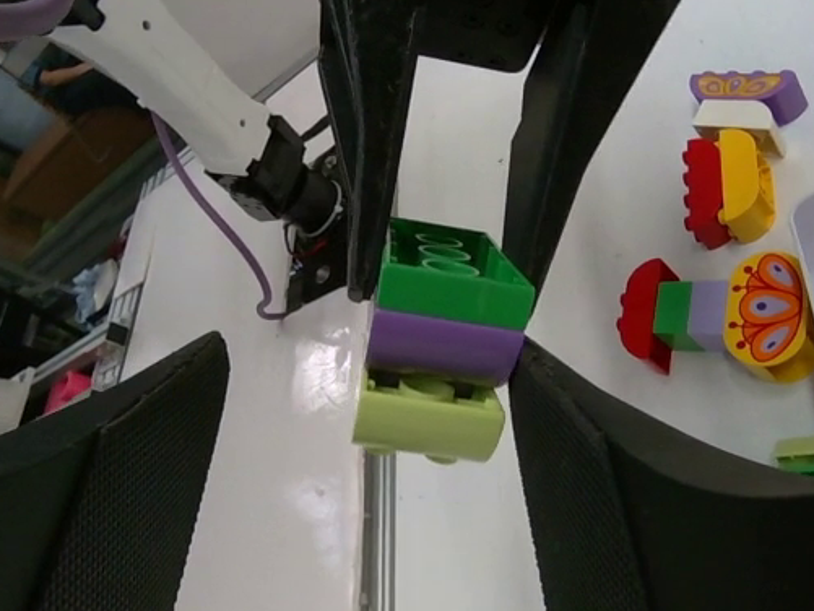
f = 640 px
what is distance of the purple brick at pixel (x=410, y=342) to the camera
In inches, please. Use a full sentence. The distance between the lens and the purple brick at pixel (x=410, y=342) is 5.2 inches.
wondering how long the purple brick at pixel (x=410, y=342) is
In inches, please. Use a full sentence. Based on the photo, the length of the purple brick at pixel (x=410, y=342) is estimated at 1.2 inches.
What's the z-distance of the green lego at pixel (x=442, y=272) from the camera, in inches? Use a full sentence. Judging by eye, the green lego at pixel (x=442, y=272) is 5.0 inches from the camera.
